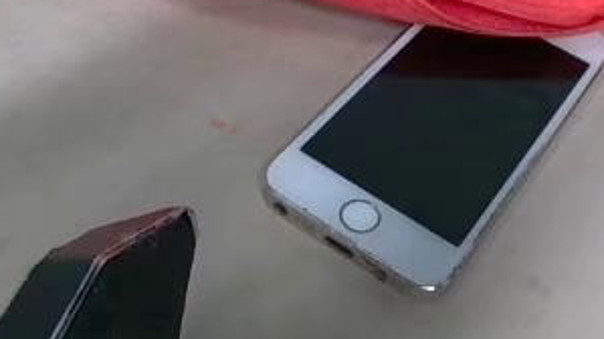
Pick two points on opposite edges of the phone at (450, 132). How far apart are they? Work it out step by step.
Physical span: about 5.5 cm
Endpoints: (364, 70), (520, 182)
Span in the image = sqrt((520 - 364)^2 + (182 - 70)^2) = 192 px
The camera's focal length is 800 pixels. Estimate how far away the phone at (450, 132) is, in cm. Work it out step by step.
Depth = focal length * physical span / span in the image = 800 * 5.5 / 192 = 22.9 cm
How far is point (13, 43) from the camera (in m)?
0.224
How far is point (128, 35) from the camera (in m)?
0.232
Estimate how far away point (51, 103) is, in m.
0.213
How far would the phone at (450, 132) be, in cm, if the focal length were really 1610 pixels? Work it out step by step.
Depth = focal length * physical span / span in the image = 1610 * 5.5 / 192 = 46.1 cm
